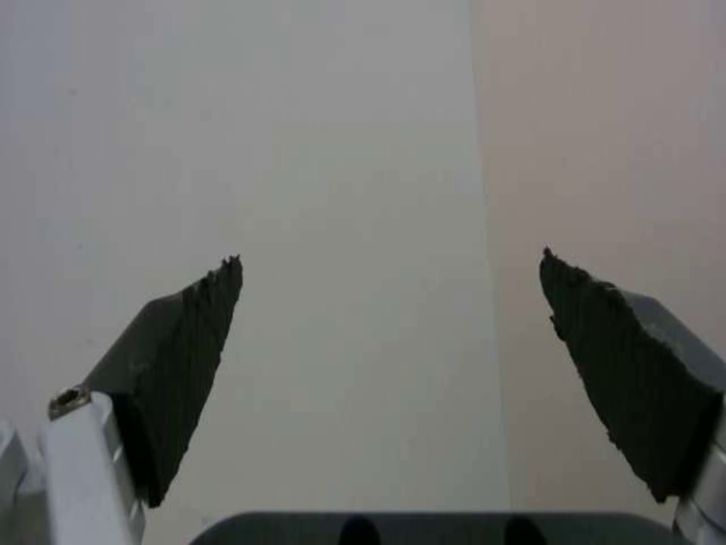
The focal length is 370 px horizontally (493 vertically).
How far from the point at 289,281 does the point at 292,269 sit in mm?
23

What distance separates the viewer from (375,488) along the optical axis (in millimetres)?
813

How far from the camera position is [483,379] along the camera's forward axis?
2.839 feet

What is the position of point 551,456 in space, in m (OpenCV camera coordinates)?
(0.444, 0.319, 0.862)

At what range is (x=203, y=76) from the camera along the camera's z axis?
85.2 centimetres

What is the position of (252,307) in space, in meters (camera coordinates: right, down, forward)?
(-0.248, 0.054, 0.827)

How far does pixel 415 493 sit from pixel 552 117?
773 millimetres

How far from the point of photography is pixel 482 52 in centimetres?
94.4

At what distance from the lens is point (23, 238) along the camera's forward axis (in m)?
0.776

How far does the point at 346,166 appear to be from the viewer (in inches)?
34.62

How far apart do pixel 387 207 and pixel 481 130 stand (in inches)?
11.33

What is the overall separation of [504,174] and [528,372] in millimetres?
370

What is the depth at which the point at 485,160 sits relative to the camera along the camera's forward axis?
922 millimetres

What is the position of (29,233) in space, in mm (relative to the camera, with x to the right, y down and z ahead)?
(-705, -67, 778)

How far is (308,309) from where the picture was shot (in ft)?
2.755

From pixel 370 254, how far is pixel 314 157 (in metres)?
0.216

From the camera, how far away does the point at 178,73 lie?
844 mm

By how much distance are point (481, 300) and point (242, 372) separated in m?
0.566
